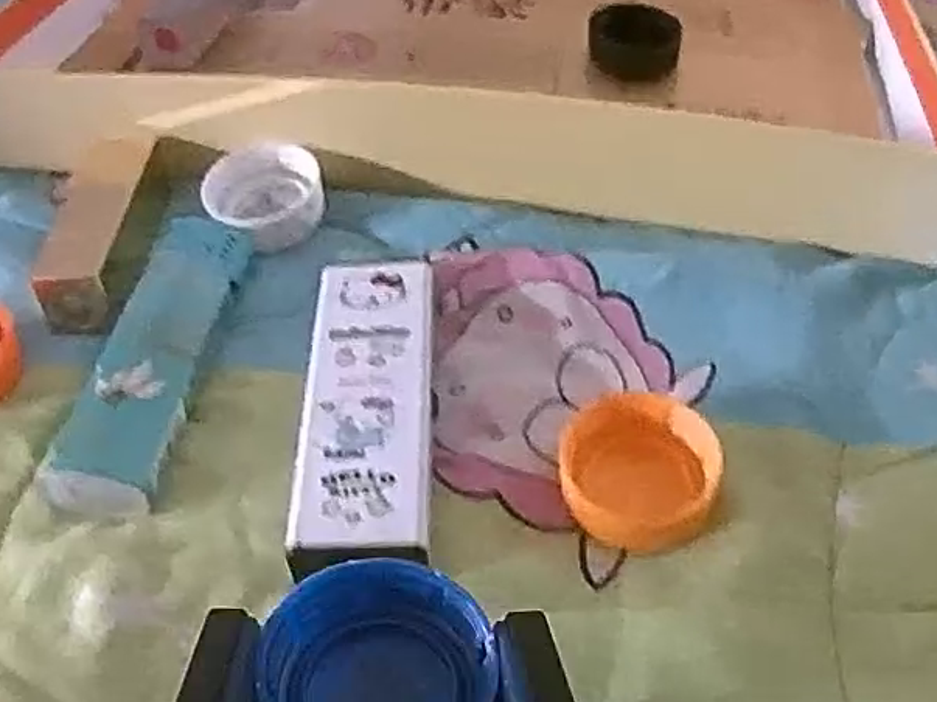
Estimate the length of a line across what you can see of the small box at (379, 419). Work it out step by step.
Real size ≈ 2.5 cm
Edges: (300, 418), (429, 420)
Apparent size = √((429 - 300)² + (420 - 418)²) = 129 px
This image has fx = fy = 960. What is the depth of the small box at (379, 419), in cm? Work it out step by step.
Depth = focal length · real size / apparent size = 960 · 2.5 / 129 = 18.6 cm
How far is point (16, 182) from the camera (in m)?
0.271
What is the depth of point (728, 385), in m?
0.194
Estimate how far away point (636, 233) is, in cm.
23.0
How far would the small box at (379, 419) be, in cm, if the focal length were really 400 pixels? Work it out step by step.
Depth = focal length · real size / apparent size = 400 · 2.5 / 129 = 7.8 cm
